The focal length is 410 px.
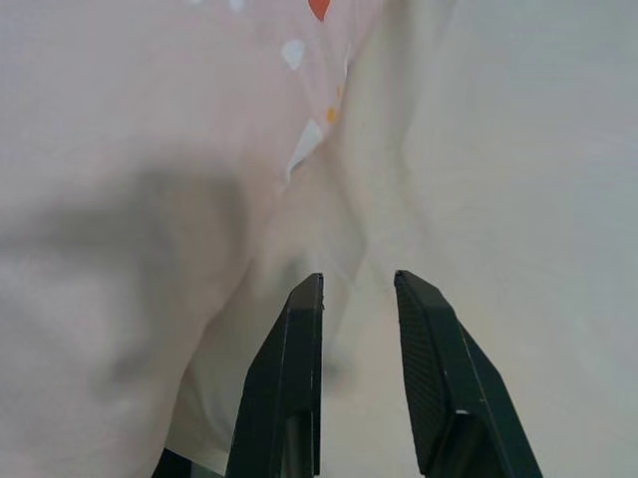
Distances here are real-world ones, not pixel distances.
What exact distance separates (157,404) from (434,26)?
32.5 cm

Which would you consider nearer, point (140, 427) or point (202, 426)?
point (140, 427)

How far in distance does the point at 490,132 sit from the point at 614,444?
0.637 ft

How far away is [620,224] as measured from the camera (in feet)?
0.83

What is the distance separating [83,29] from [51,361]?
0.337ft

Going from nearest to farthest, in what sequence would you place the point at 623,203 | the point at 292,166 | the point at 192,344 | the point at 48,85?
the point at 48,85, the point at 192,344, the point at 292,166, the point at 623,203

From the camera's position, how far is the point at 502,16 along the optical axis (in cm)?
32.8

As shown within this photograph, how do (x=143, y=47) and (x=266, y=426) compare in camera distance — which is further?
(x=143, y=47)

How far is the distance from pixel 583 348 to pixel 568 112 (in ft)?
0.55

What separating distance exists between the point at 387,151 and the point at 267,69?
12.8 cm

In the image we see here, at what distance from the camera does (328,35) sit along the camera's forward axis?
0.19m

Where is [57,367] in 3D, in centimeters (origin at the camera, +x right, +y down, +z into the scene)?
(-7.8, 4.0, 11.8)

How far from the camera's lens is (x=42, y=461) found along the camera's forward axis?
117 mm

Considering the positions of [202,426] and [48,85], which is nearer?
[48,85]

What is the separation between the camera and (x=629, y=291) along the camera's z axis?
23.4 cm

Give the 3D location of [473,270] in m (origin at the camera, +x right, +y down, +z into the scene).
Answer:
(0.090, 0.023, 0.237)

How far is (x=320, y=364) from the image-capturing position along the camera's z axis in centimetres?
7.6

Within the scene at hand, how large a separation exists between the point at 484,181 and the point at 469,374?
0.21m

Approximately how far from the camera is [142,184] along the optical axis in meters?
0.13

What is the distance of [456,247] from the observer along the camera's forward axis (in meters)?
0.24

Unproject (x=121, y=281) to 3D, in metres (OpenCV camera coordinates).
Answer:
(-0.064, 0.016, 0.128)

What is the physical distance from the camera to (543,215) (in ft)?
0.83

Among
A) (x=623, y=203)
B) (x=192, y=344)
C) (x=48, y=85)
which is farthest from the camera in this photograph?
(x=623, y=203)
